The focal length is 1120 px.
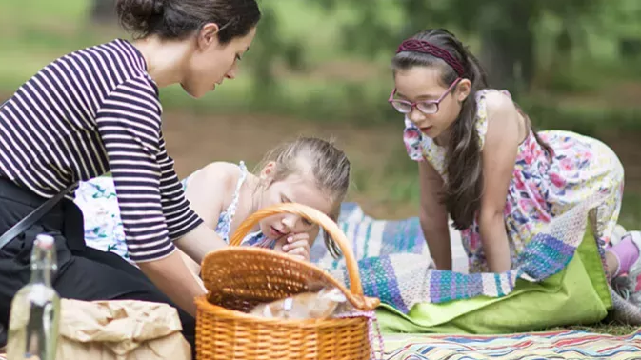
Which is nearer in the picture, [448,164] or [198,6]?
[198,6]

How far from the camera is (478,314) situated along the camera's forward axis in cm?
407

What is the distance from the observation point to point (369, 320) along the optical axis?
10.2 ft

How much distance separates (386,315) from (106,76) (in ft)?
4.94

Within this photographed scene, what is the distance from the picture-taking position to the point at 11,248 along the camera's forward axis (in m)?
3.18

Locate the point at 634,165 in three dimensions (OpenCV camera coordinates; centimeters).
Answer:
(219, -10, 788)

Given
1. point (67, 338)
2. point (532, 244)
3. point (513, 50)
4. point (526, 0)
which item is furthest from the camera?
point (513, 50)

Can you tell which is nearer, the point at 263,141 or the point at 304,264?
the point at 304,264

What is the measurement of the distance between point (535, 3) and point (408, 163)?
144 cm

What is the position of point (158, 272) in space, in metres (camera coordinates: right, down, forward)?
(-0.45, 0.26, 3.09)

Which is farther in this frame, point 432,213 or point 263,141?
point 263,141

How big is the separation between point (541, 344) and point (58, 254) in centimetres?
169

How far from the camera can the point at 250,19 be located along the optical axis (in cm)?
327

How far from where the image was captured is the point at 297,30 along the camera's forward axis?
16.7 m

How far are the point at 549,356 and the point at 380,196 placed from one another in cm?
307

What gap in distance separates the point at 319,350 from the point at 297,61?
18.6ft

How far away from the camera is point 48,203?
3.23 m

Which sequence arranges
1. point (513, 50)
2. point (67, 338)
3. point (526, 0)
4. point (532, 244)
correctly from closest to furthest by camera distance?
point (67, 338)
point (532, 244)
point (526, 0)
point (513, 50)

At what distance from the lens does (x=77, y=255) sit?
3.38 m

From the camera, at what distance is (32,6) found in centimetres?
1905

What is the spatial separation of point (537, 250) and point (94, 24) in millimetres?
13358

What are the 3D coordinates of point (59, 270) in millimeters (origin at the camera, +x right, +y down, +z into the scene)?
(-755, 261, 3213)

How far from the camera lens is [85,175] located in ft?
10.7
